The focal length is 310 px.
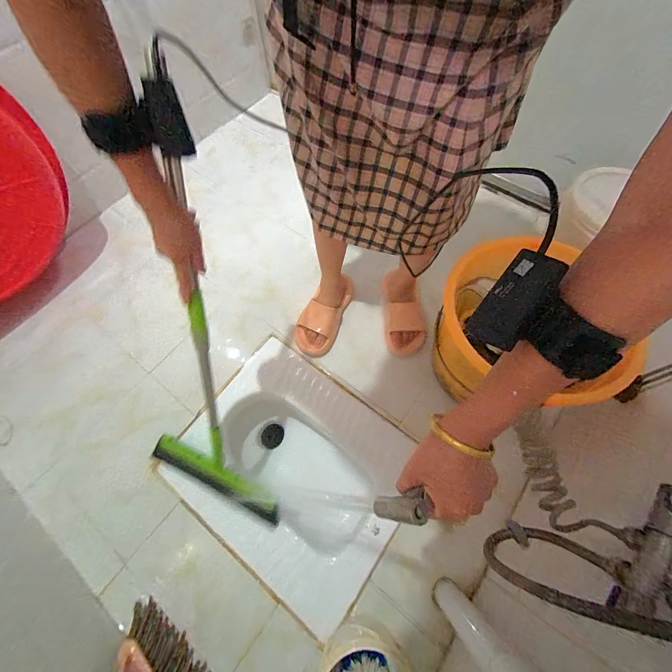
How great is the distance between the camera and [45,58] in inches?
10.06

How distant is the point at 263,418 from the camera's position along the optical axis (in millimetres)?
925

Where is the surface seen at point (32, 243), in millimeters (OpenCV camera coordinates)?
(-812, -249, 830)

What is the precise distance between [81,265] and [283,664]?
118.3cm

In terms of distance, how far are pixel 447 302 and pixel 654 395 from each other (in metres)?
0.356

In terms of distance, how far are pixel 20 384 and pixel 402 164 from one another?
41.06 inches

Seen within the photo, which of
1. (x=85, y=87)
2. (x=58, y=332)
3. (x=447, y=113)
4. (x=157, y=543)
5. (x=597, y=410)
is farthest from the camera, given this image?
(x=58, y=332)

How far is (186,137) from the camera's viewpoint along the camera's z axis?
0.338 metres

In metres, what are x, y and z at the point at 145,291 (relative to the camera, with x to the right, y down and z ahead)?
(-0.577, -0.135, 0.937)

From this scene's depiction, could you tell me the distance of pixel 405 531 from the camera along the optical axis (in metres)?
0.665

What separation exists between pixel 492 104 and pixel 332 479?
792 millimetres

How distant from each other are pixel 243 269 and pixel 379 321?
43.5 cm

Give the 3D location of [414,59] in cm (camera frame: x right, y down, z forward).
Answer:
(10.0, -35.1, 39.5)

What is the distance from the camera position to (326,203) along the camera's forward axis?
613mm

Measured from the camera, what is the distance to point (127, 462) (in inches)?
28.25

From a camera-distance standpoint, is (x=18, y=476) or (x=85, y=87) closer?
(x=85, y=87)

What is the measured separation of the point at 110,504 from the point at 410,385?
0.734 m

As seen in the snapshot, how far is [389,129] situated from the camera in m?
0.455

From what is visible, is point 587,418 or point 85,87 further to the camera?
point 587,418

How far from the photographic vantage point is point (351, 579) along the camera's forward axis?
63.5 cm

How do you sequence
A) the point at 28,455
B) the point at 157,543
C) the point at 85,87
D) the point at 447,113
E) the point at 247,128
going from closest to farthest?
the point at 85,87, the point at 447,113, the point at 157,543, the point at 28,455, the point at 247,128

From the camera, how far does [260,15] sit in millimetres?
1108

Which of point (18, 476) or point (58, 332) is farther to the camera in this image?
point (58, 332)
